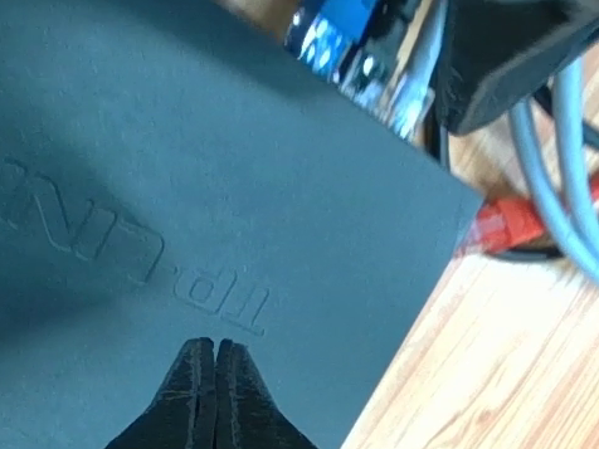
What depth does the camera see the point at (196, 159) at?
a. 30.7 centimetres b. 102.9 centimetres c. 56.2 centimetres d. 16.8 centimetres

d

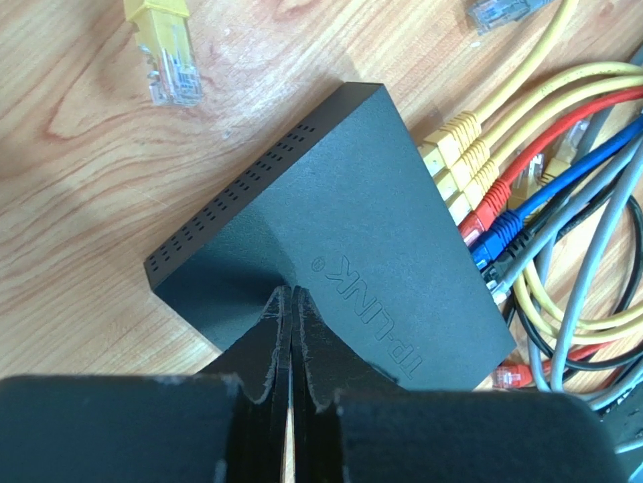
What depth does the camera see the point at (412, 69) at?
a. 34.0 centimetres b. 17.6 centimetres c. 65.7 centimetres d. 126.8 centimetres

b

